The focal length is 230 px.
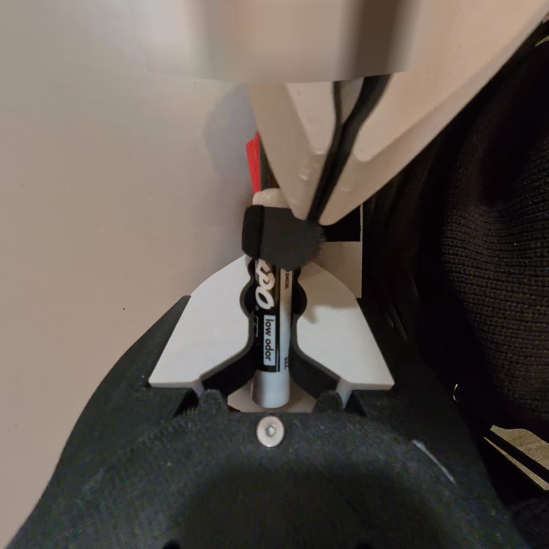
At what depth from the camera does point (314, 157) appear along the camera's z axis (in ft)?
0.169

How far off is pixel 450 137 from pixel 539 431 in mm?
258

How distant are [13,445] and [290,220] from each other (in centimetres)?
20.2

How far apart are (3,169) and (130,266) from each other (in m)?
0.074

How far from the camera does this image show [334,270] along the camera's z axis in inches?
6.21

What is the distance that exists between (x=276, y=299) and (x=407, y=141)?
0.218 ft

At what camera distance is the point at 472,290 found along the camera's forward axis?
17.1cm

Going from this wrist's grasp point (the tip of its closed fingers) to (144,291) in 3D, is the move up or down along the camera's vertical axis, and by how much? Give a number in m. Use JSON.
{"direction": "down", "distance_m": 0.019}

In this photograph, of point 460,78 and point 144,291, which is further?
point 144,291

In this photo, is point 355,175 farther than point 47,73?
No

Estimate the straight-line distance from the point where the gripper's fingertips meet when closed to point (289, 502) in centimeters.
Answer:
11.5

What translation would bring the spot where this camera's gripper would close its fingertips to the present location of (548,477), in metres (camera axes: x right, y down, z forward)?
(0.510, 0.385, 0.283)

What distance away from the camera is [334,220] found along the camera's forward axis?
65mm

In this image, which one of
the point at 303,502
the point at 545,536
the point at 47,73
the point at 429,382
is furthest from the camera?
the point at 545,536

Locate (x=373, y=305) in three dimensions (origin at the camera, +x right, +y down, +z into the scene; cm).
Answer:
(10.9, 3.4, 25.4)

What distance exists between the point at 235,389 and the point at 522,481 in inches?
15.28

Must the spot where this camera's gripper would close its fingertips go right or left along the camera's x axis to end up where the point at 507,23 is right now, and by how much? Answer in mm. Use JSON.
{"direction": "right", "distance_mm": 42}

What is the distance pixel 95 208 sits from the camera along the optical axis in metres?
0.126

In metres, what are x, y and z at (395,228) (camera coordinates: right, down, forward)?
(0.121, -0.046, 0.229)

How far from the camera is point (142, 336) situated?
3.05 inches

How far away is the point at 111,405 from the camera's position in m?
0.058

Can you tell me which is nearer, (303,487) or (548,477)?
(303,487)

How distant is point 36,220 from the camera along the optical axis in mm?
122

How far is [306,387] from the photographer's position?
7.4 centimetres

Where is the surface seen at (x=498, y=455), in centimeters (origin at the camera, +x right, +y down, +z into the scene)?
(27.6, 22.3, 28.4)

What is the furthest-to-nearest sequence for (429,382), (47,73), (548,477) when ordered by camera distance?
1. (548,477)
2. (47,73)
3. (429,382)

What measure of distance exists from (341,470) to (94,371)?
0.151 m
